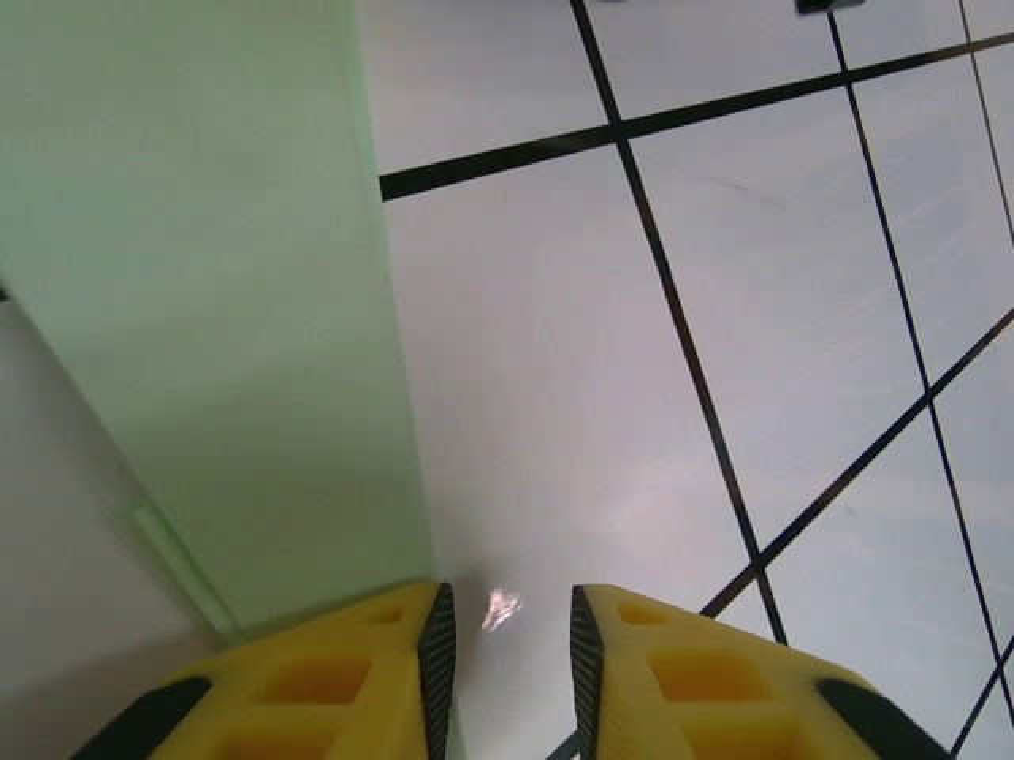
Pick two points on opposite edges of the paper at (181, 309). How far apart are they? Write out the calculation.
Physical size ≈ 4.4 cm
Edges: (41, 330), (390, 279)
Size in the image = √((390 − 41)² + (330 − 279)²) = 353 px
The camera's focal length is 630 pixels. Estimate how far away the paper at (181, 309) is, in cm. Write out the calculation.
Distance = focal length × physical size / size in the image = 630 × 4.4 / 353 = 7.9 cm
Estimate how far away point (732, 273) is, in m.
0.144
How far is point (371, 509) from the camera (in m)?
0.089
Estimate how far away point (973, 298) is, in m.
0.220
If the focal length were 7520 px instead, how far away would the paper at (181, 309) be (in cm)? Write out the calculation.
Distance = focal length × physical size / size in the image = 7520 × 4.4 / 353 = 93.7 cm
